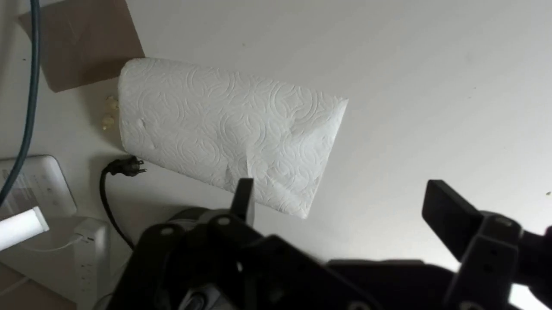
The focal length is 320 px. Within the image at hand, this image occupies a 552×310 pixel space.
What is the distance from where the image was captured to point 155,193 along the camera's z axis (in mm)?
496

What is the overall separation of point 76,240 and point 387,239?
48.6 cm

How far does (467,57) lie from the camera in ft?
1.136

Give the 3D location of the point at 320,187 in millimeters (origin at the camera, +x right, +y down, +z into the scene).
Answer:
(58, 43, 436)

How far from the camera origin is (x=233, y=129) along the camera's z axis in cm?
40.8

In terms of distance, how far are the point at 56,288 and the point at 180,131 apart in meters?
0.474

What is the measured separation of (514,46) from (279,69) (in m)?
0.253

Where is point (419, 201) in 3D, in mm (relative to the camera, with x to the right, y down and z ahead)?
(185, 59, 414)

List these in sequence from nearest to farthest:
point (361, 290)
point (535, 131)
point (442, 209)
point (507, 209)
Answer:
1. point (361, 290)
2. point (442, 209)
3. point (535, 131)
4. point (507, 209)

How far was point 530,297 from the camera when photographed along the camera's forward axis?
42.7 cm

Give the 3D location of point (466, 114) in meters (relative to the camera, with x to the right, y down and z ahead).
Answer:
(0.219, -0.048, 0.367)

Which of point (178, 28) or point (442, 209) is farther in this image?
point (178, 28)

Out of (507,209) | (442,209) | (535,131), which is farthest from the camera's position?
(507,209)

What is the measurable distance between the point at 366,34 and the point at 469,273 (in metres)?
0.327

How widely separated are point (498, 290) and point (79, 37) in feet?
1.694

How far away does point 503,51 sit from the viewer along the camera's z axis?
0.338 m

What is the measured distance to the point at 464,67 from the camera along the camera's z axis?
35.0 cm

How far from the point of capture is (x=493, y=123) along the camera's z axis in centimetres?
36.5

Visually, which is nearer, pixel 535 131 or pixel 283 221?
pixel 535 131

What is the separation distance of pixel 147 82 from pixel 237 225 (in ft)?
1.128

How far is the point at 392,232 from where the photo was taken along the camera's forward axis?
0.437 metres

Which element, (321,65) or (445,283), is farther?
(321,65)

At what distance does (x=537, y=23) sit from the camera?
32.3cm
